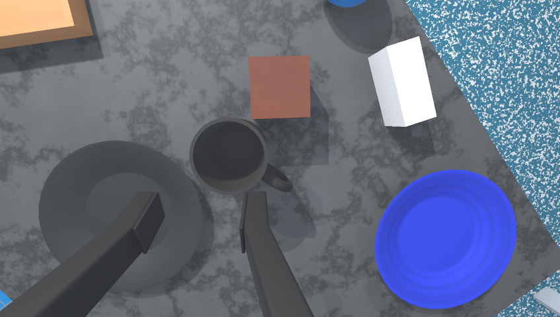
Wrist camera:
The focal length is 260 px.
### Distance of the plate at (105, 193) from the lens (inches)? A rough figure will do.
~12 inches

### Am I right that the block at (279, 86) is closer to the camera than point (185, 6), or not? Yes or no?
yes

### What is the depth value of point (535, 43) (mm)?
~1110 millimeters

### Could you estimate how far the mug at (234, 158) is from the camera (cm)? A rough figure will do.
~31 centimeters

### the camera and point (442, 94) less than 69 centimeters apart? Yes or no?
yes

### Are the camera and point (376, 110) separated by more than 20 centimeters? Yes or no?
yes

